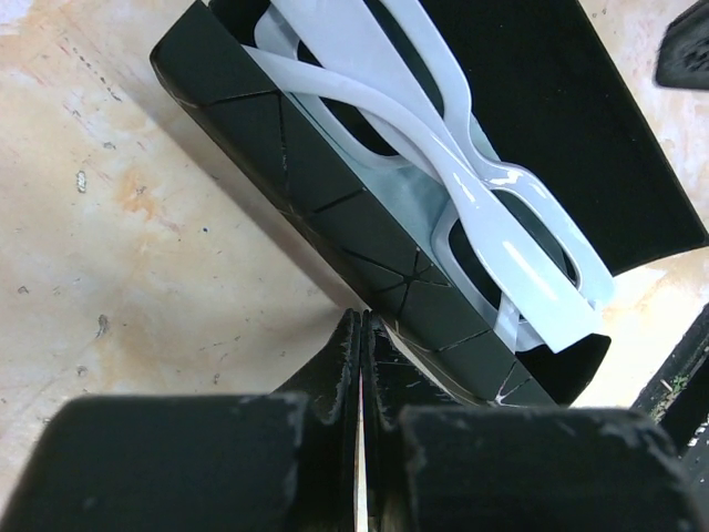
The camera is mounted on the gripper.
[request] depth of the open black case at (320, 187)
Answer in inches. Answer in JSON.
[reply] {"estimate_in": 4.6}
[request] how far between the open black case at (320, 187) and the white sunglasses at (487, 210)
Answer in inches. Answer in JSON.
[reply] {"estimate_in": 2.0}
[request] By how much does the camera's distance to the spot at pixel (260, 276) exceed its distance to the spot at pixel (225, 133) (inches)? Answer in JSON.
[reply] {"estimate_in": 1.2}
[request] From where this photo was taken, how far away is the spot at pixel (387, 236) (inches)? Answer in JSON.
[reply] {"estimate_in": 4.8}
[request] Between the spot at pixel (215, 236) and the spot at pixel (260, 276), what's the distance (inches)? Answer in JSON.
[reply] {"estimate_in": 0.8}
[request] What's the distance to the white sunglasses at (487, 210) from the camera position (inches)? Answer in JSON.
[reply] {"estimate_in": 5.1}
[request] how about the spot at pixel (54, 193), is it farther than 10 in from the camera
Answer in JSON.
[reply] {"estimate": false}
